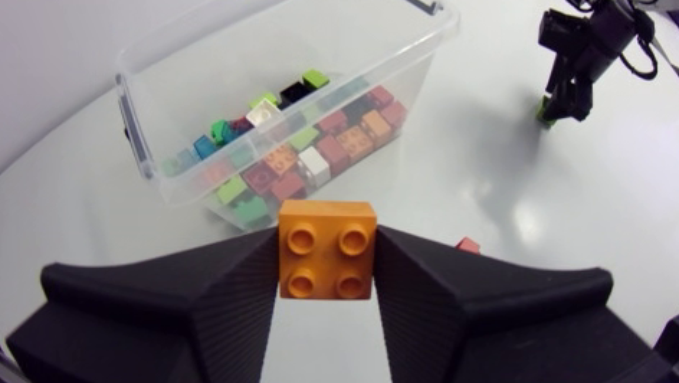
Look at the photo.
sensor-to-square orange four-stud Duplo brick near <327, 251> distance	101 millimeters
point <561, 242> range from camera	326 millimeters
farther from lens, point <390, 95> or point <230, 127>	point <230, 127>
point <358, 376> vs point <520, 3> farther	point <520, 3>
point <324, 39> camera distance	390 millimeters
